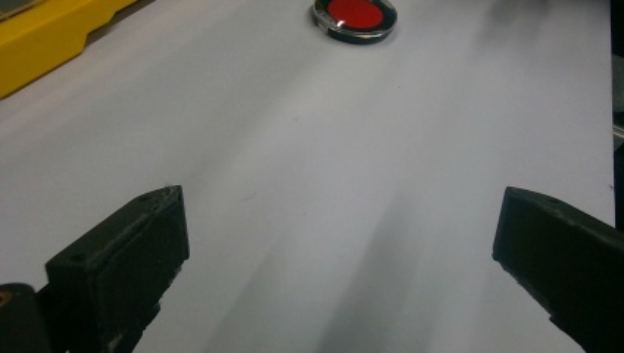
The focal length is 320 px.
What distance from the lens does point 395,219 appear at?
0.156m

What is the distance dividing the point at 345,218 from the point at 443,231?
0.049m

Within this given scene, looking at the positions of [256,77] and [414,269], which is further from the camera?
[256,77]

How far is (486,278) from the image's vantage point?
14.6cm

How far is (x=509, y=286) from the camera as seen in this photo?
145 mm

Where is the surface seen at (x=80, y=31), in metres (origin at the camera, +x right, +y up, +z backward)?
(-0.135, 0.084, -0.184)

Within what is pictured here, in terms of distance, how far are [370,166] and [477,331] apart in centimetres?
8.9

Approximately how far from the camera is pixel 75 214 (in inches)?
5.51

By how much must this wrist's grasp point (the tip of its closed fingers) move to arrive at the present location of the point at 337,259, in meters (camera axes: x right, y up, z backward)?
(0.002, -0.030, -0.029)

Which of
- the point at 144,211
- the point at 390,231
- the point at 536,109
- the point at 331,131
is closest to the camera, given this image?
the point at 144,211

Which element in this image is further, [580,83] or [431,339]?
[580,83]

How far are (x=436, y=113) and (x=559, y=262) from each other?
0.471 ft

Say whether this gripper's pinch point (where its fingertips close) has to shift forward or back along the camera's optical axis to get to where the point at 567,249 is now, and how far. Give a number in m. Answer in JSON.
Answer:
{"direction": "back", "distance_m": 0.045}

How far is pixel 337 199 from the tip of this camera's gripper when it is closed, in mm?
46

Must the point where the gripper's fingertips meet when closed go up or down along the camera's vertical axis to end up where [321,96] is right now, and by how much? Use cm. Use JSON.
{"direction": "up", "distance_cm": 5.7}

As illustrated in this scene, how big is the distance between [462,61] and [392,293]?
18.0 centimetres

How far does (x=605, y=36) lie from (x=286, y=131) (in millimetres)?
291

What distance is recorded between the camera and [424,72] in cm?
21.9

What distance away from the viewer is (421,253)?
149 mm

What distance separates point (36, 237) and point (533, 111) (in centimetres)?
28.2

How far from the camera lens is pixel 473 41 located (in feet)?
0.803

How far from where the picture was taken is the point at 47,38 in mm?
171

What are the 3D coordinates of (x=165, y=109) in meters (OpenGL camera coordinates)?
(-0.081, 0.037, -0.177)

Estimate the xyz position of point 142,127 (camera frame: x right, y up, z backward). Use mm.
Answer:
(-90, 26, -169)

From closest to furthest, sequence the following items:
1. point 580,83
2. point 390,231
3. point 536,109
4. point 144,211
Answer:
point 144,211 → point 390,231 → point 536,109 → point 580,83

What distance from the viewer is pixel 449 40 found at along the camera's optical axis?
24.2 cm

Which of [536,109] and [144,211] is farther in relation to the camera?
[536,109]
